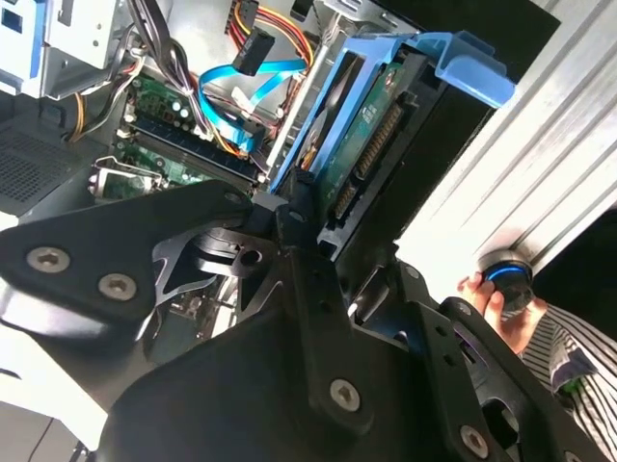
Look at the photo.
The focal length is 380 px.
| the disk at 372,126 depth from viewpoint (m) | 0.122 |
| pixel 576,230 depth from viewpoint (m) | 0.466 |
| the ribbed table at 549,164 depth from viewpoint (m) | 0.420 |
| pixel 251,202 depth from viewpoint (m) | 0.114 |
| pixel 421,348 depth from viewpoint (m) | 0.086 |
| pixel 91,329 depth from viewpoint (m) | 0.064 |
